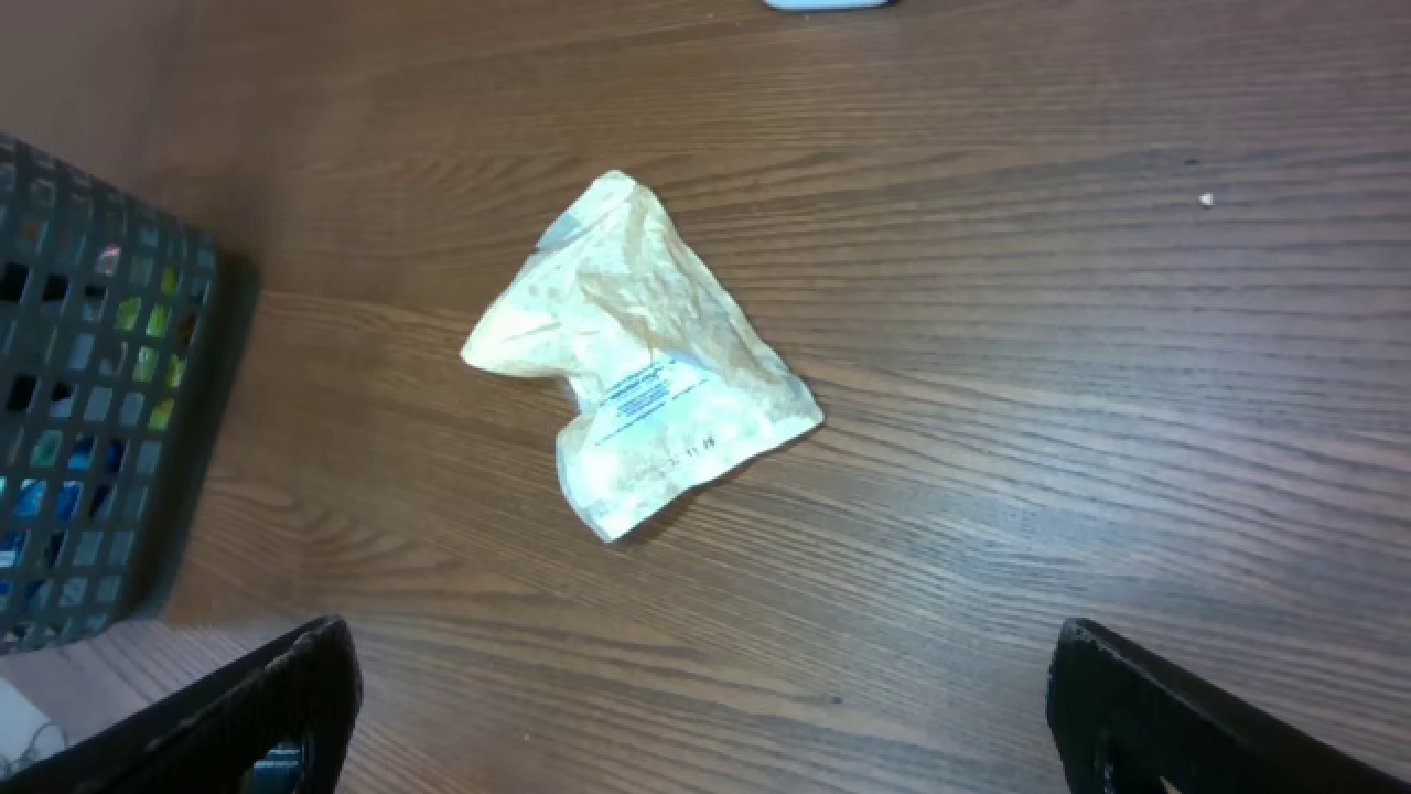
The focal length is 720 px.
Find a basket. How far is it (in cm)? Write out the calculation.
Pixel: (124, 296)
Opposite edges: (127, 195), (127, 616)
Apparent size = 616 - 195 = 421 px
Physical size ≈ 33.0 cm
Depth = focal length · physical size / apparent size = 720 · 33.0 / 421 = 56.4 cm
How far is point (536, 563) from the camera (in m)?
0.44
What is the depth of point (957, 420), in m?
0.34
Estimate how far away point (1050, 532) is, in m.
0.31
